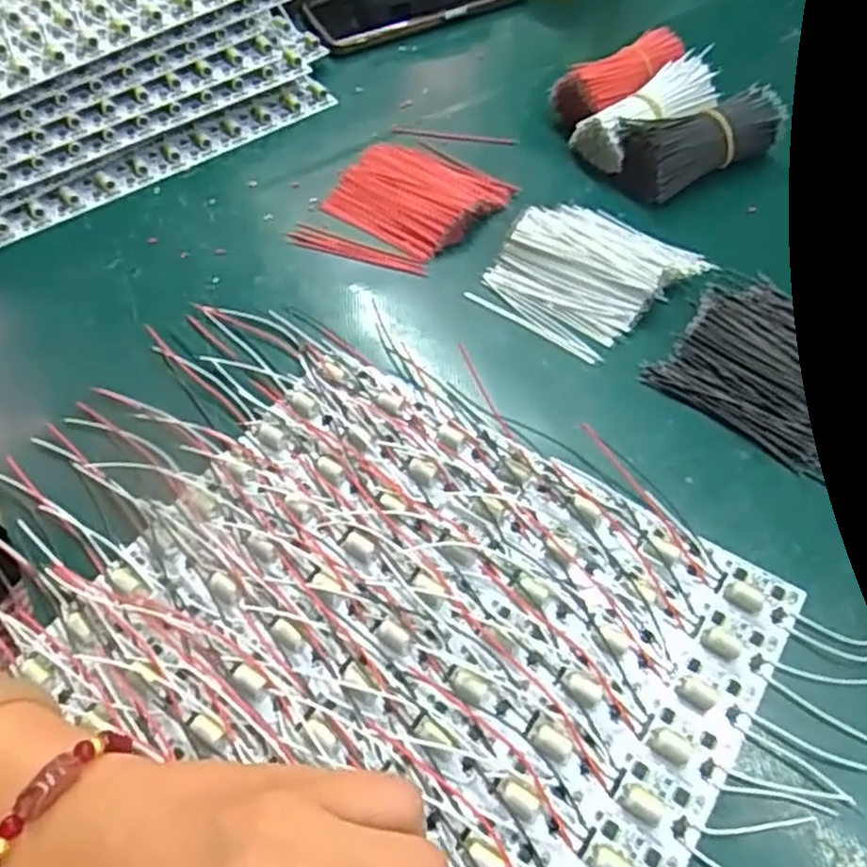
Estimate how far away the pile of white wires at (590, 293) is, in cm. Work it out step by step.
Edges: (464, 293), (715, 265)
Actual size ≈ 13.4 cm
Size in pixels = √((715 - 464)² + (293 - 265)²) = 253 px
Focal length ≈ 750 px
Distance = focal length × actual size / size in pixels = 750 × 13.4 / 253 = 39.7 cm
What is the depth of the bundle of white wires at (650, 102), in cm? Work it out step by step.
Edges: (582, 161), (715, 72)
Actual size ≈ 9.7 cm
Size in pixels = √((715 - 582)² + (161 - 72)²) = 160 px
Distance = focal length × actual size / size in pixels = 750 × 9.7 / 160 = 45.5 cm
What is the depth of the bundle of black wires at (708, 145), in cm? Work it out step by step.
Edges: (610, 177), (780, 127)
Actual size ≈ 10.4 cm
Size in pixels = √((780 - 610)² + (177 - 127)²) = 177 px
Distance = focal length × actual size / size in pixels = 750 × 10.4 / 177 = 44.1 cm
